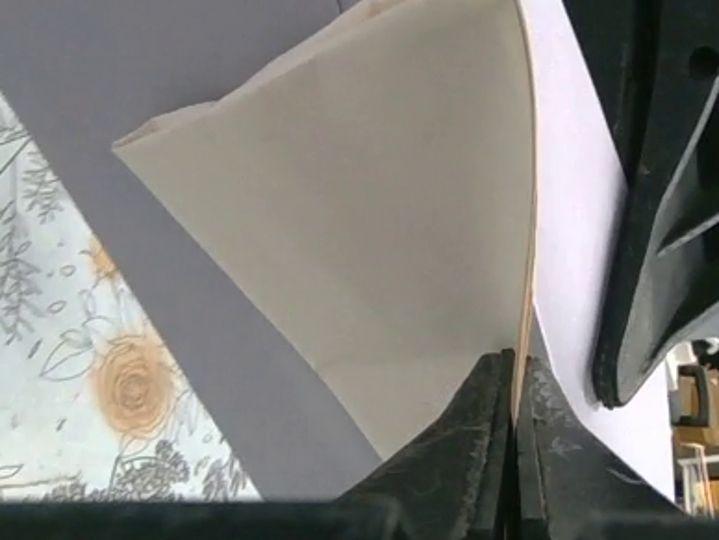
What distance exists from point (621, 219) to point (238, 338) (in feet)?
0.283

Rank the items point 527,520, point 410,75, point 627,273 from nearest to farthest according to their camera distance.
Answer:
point 527,520 < point 410,75 < point 627,273

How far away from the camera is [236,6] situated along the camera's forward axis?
0.128m

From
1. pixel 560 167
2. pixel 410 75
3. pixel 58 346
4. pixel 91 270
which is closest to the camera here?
pixel 410 75

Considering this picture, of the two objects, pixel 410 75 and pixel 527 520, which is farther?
pixel 410 75

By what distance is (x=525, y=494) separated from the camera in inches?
3.17

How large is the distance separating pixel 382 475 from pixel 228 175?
0.210 ft

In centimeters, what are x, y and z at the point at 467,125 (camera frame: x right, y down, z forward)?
(1.6, -2.1, 11.7)

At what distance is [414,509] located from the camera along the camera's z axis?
78 mm

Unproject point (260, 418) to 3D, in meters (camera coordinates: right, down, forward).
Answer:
(-0.021, 0.033, 0.187)

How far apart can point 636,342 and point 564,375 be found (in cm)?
2.7

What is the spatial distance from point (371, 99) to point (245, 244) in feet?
0.124

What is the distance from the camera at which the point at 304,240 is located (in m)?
0.137

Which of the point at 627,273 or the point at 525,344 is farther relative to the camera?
the point at 627,273

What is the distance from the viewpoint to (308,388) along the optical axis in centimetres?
17.5

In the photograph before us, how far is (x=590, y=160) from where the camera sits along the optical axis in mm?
151

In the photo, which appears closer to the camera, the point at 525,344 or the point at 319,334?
the point at 525,344

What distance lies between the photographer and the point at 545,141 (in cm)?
13.0

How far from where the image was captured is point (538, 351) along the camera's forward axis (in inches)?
5.45

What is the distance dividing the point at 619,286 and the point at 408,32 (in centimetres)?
8.0

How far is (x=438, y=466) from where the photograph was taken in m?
0.090

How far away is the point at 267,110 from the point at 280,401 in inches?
3.01

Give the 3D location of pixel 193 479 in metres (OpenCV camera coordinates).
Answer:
(-0.069, 0.090, 0.362)
